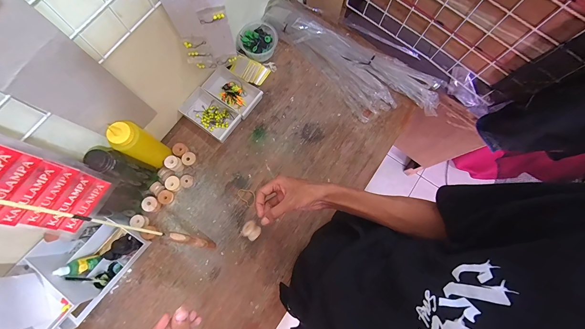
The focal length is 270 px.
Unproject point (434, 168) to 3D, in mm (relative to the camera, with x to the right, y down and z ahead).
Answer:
(741, 21, 1387)

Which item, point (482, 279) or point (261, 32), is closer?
point (482, 279)

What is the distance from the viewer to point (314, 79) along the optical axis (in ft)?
2.403

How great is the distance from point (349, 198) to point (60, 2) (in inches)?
19.26

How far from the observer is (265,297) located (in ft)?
2.006

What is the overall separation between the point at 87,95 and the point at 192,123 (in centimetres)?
28.2

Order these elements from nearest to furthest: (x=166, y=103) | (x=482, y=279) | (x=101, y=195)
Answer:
(x=482, y=279), (x=101, y=195), (x=166, y=103)

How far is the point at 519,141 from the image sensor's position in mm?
638

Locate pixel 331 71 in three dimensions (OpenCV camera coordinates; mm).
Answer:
(108, -255, 731)

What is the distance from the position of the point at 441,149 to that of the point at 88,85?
1.101 metres

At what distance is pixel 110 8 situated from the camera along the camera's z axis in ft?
1.268

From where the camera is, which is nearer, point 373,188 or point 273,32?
point 273,32

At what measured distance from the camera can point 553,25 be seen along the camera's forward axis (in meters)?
0.516

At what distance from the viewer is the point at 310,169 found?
682 mm

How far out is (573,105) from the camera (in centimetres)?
53.0

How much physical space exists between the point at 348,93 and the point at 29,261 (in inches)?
31.26

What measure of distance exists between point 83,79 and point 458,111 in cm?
94.8

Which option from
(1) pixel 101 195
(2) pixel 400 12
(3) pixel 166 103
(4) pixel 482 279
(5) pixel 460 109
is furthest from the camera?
(5) pixel 460 109

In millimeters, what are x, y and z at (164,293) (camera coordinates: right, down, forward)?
(-286, 289, 598)

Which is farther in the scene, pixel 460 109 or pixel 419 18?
pixel 460 109

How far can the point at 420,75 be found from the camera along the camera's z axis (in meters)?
0.670

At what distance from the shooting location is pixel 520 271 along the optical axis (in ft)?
0.735

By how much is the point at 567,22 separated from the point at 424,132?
0.556 m
